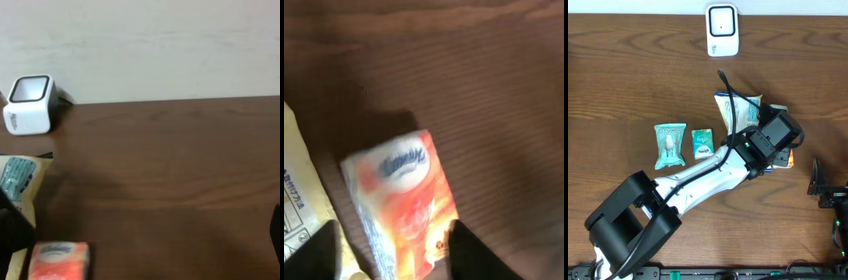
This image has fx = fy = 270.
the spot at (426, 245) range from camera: 5.6 inches
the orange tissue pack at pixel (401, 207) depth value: 5.4 inches
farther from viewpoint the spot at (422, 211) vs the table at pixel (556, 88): the table at pixel (556, 88)
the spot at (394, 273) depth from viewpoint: 5.2 inches
